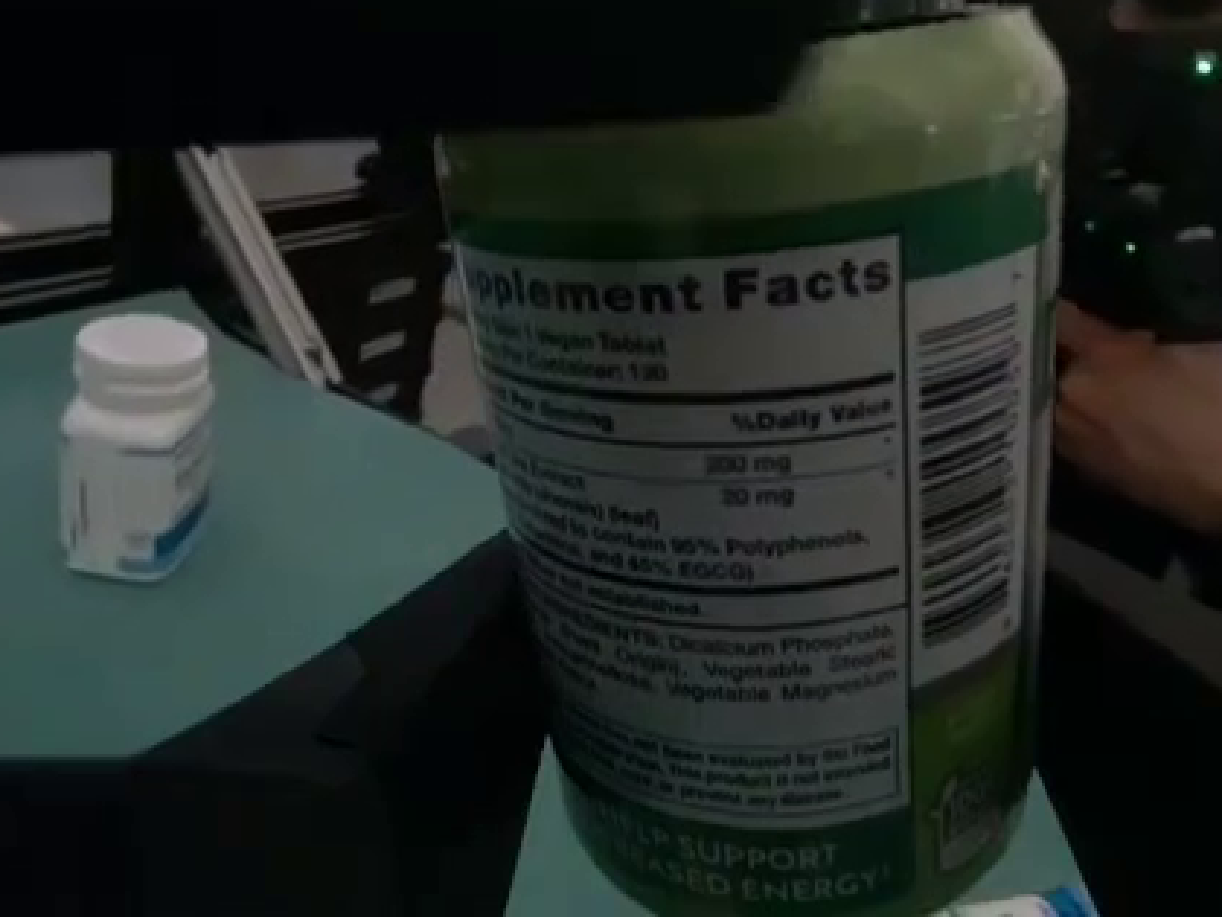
**Question:** Looking at this picture, how long is the white bottle @ <138, 420> in m? Just the number.
**Answer:** 0.090

**Question:** Which object has the greater depth, the green bottle @ <757, 280> or the white bottle @ <138, 420>?
**Answer:** white bottle

